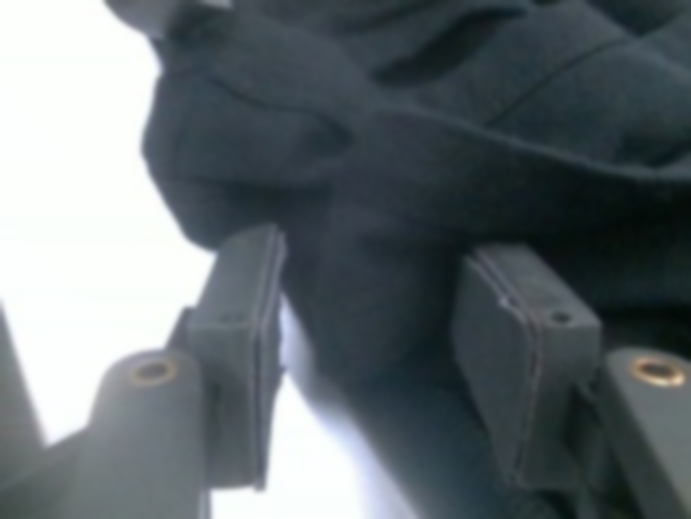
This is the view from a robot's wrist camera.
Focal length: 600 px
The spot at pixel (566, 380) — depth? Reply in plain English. 7.6 centimetres, roughly.
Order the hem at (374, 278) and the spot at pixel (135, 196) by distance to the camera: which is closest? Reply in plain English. Should be the hem at (374, 278).
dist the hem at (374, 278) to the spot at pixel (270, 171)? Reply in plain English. I get 3.1 centimetres.
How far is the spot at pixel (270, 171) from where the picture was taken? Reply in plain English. About 11.3 centimetres from the camera.
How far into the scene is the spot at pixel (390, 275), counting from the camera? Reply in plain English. Close to 9.9 centimetres.
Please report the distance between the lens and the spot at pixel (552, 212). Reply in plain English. I'd say 9.4 centimetres.
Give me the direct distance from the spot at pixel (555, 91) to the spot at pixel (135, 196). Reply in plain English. About 9.6 centimetres, straight-line.
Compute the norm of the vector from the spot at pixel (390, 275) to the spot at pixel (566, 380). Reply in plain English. 3.3 centimetres or so.
